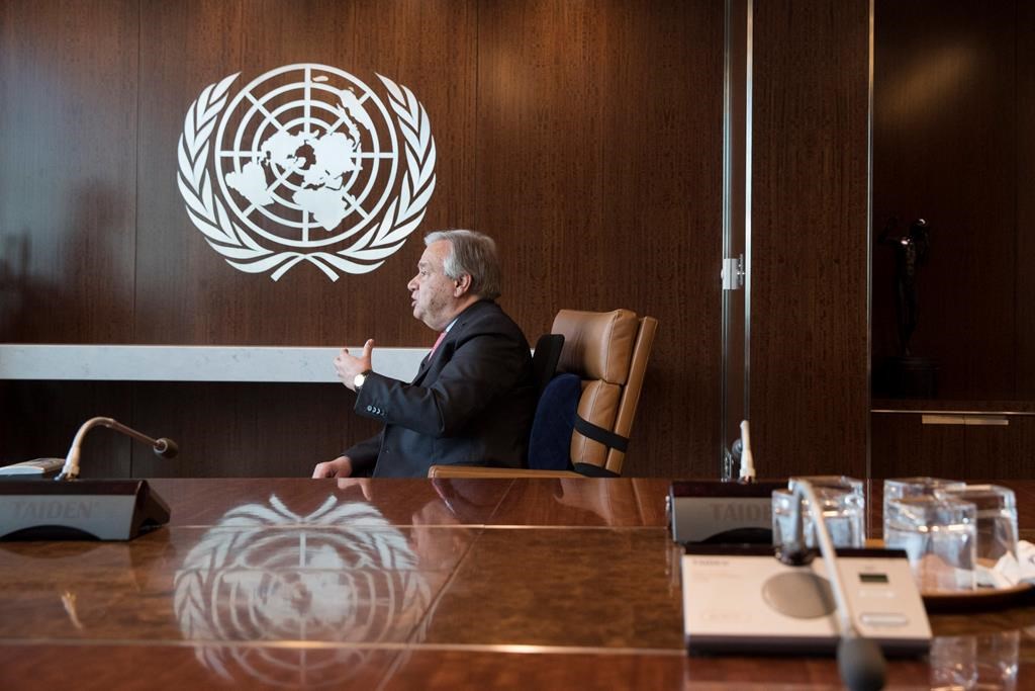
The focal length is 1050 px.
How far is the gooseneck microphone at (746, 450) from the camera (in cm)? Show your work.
Edges: (747, 420), (747, 482)
Physical span across the view ~ 7.7 cm
Apparent span = 482 - 420 = 62 px
Depth = focal length * physical span / apparent span = 1050 * 7.7 / 62 = 130.4 cm
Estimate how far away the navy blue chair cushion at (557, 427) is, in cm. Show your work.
Edges: (560, 373), (548, 470)
Physical span across the view ~ 26.7 cm
Apparent span = sqrt((560 - 548)**2 + (470 - 373)**2) = 98 px
Depth = focal length * physical span / apparent span = 1050 * 26.7 / 98 = 286.1 cm
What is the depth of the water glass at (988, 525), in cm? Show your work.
Edges: (981, 484), (981, 565)
Physical span across the view ~ 8.0 cm
Apparent span = 565 - 484 = 81 px
Depth = focal length * physical span / apparent span = 1050 * 8.0 / 81 = 103.7 cm
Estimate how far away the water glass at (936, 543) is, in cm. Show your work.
Edges: (930, 495), (930, 593)
Physical span across the view ~ 8.9 cm
Apparent span = 593 - 495 = 98 px
Depth = focal length * physical span / apparent span = 1050 * 8.9 / 98 = 95.4 cm
